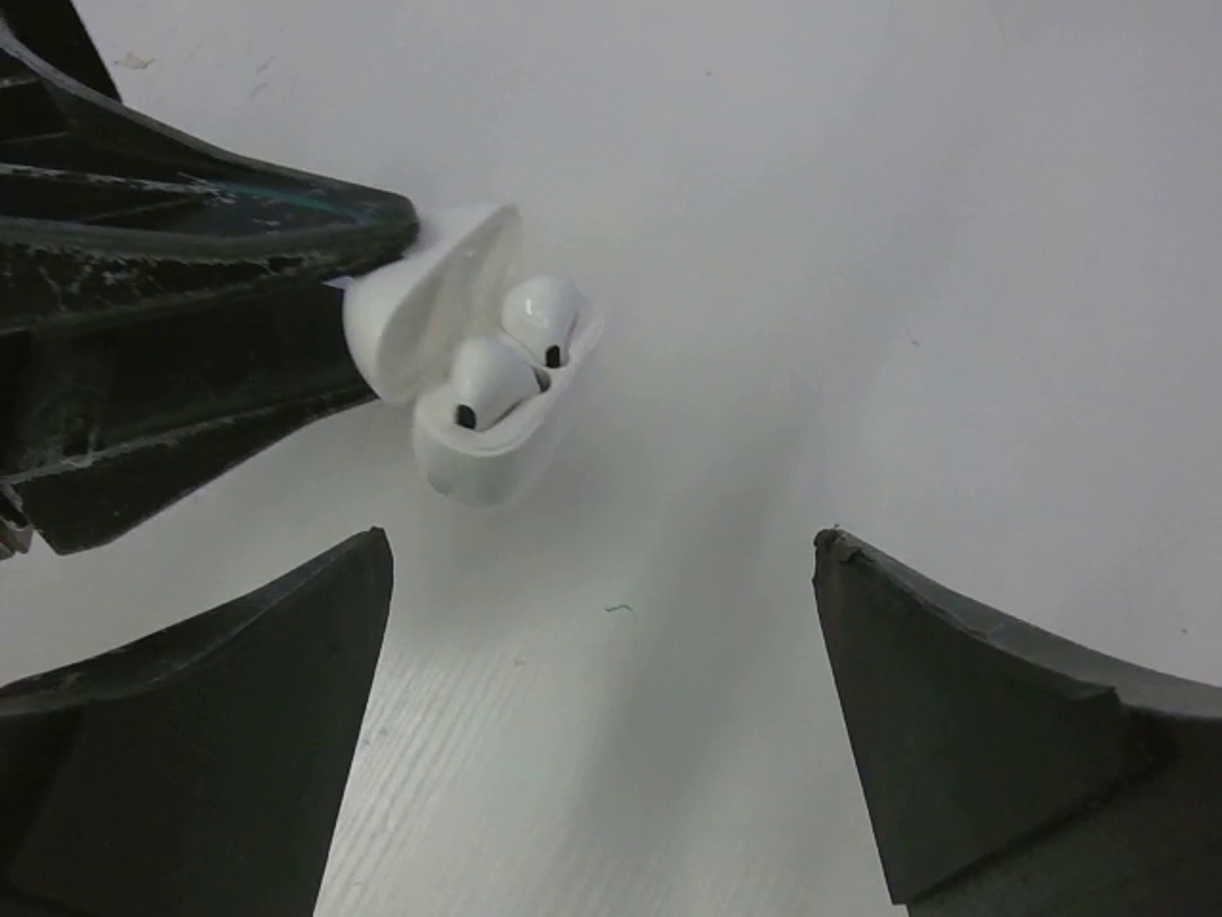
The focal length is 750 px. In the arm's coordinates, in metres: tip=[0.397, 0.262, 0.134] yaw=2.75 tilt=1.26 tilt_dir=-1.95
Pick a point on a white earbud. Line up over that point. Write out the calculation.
White earbud: pixel (541, 310)
Going straight down, the gripper lands at: (614, 632)
Offset right in the image ≈ -0.009 m
Offset up in the image ≈ 0.033 m
Image right, in the arm's axes = (cos(yaw), sin(yaw)) = (cos(2.75), sin(2.75)) = (-0.924, 0.382)
Image up, in the arm's axes = (-sin(yaw), cos(yaw)) = (-0.382, -0.924)
Move = offset right × image right + offset up × image up = -0.009 × (-0.924, 0.382) + 0.033 × (-0.382, -0.924) = (-0.004, -0.034) m
Target = tip + move = (0.397, 0.262) + (-0.004, -0.034) = (0.393, 0.228) m
Distance to move = √((-0.004)² + (-0.034)²) = 0.034 m
Lined up before moving (within 0.02 m)? 0.034 ≥ 0.02, so no
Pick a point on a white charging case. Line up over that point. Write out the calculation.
White charging case: pixel (409, 314)
Going straight down, the gripper lands at: (614, 632)
Offset right in the image ≈ -0.029 m
Offset up in the image ≈ 0.025 m
Image right, in the arm's axes = (cos(yaw), sin(yaw)) = (cos(2.75), sin(2.75)) = (-0.924, 0.382)
Image up, in the arm's axes = (-sin(yaw), cos(yaw)) = (-0.382, -0.924)
Move = offset right × image right + offset up × image up = -0.029 × (-0.924, 0.382) + 0.025 × (-0.382, -0.924) = (0.017, -0.034) m
Target = tip + move = (0.397, 0.262) + (0.017, -0.034) = (0.414, 0.228) m
Distance to move = √(0.017² + (-0.034)²) = 0.038 m
Lined up before moving (within 0.02 m)? 0.038 ≥ 0.02, so no
